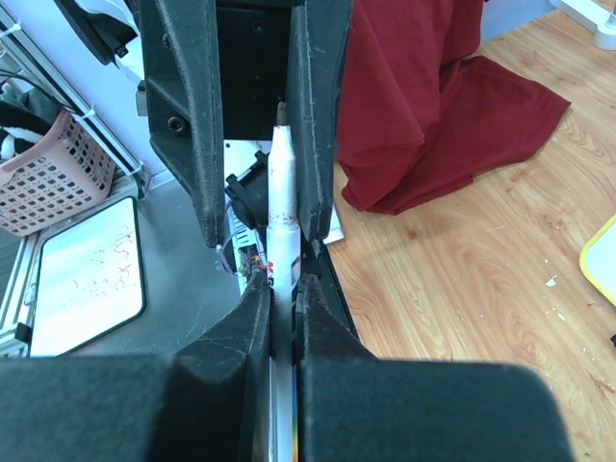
In camera coordinates, the spot at pixel x=318, y=38 has a depth of 12 cm.
The camera is separated from the spot at pixel x=492, y=95 by 65 cm.
Looking at the spot at pixel x=284, y=64 and the spot at pixel x=58, y=78, what sits nearer the lens is the spot at pixel x=284, y=64.
The z-distance from the camera to the spot at pixel x=532, y=140 is 58 cm.
